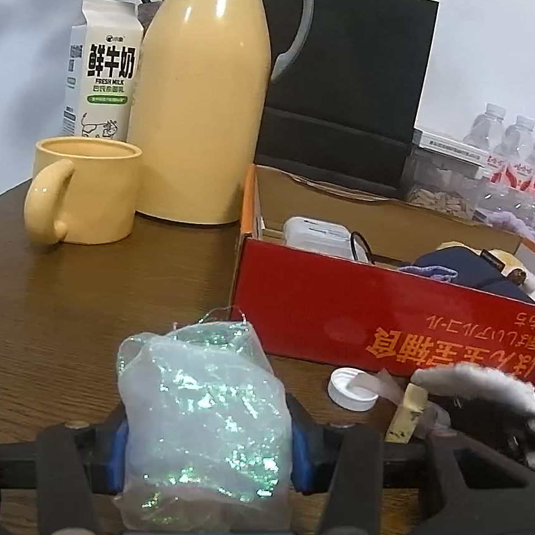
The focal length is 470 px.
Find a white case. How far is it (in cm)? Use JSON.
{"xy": [315, 232], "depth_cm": 37.3}
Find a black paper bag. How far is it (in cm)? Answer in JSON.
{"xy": [345, 79], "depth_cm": 53.1}
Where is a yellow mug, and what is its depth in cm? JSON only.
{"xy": [82, 189], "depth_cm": 35.8}
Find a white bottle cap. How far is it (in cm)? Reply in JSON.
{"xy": [352, 388], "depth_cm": 24.4}
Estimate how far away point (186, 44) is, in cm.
39.6
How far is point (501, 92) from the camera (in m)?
0.595
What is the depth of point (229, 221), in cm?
47.9
